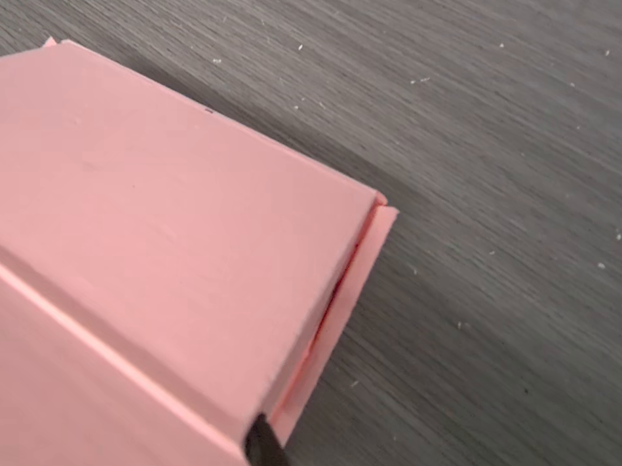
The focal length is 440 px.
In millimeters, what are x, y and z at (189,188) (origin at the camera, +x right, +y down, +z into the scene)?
(-38, -13, 130)

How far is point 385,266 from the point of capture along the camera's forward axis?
198mm

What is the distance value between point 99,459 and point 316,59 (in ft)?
0.638

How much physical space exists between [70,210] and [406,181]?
0.483 feet

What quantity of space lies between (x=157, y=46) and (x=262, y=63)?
56 millimetres

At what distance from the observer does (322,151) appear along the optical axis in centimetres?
20.9

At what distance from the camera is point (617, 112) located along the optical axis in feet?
0.746

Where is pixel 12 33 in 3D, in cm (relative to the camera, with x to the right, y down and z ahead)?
(-16.5, -10.5, 20.7)

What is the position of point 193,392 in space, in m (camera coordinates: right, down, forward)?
(-0.023, 0.028, 0.084)

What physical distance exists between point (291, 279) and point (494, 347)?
0.361ft

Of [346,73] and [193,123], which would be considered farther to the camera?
[346,73]

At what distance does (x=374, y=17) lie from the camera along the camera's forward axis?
9.03 inches

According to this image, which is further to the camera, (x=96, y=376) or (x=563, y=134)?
(x=563, y=134)

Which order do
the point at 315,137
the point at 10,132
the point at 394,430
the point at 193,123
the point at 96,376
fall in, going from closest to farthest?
the point at 96,376
the point at 10,132
the point at 193,123
the point at 394,430
the point at 315,137

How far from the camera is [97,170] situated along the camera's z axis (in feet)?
0.391

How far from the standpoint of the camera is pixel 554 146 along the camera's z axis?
220 millimetres

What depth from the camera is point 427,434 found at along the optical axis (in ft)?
0.607

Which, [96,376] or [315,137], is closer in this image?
[96,376]

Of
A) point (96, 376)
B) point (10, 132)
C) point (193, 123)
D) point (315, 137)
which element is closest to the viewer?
point (96, 376)

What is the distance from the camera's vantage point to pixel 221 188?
0.136m

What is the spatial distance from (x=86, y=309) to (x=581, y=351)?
184 millimetres

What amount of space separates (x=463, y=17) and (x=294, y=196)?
0.146 metres

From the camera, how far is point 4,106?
0.124 meters
